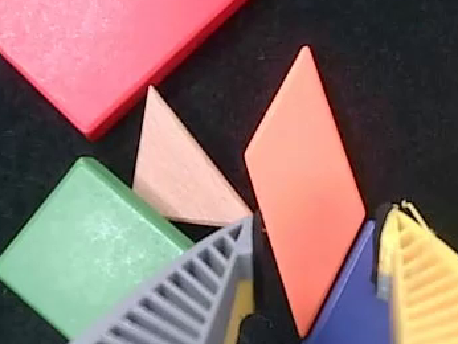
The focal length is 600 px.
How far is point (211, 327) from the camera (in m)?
0.097
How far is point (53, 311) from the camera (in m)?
0.138
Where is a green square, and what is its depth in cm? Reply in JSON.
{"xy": [84, 245], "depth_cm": 14.0}
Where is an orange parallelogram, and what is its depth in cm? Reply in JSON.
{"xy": [306, 184], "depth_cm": 15.2}
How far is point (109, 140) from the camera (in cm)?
15.8
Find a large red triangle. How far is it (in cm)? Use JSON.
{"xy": [98, 25], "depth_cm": 15.9}
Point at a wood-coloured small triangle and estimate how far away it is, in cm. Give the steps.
Position in the image: (179, 172)
Edge pixels: (141, 196), (202, 149)
Size in the image = sqrt((202 - 141)**2 + (196 - 149)**2) = 77 px
Physical size ~ 1.9 cm
Depth = focal length * physical size / size in the image = 600 * 1.9 / 77 = 14.8 cm
